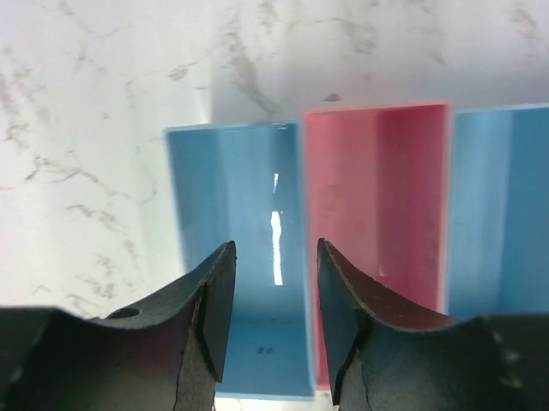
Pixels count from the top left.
Q1. Estimate depth: the pink tray at 377,188.
1) 37.2 cm
2) 10.8 cm
3) 16.3 cm
4) 24.6 cm
A1. 4

Q2. Determine whether pixel 533,47 is positioned farther from the camera than pixel 366,288.
1) Yes
2) No
A2. 1

Q3. Which one is less deep in the scene, pixel 79,32 or pixel 136,310?
1) pixel 79,32
2) pixel 136,310
A3. 2

Q4. Report the depth value at the blue tray at 232,188.
1) 44.0 cm
2) 25.7 cm
3) 14.9 cm
A4. 2

Q5. Less than 20 cm between the lens and pixel 101,50?
1) No
2) Yes
A5. 1

Q6. What distance is pixel 499,122 from the camera at?
1) 10.9 cm
2) 15.9 cm
3) 23.3 cm
A6. 3

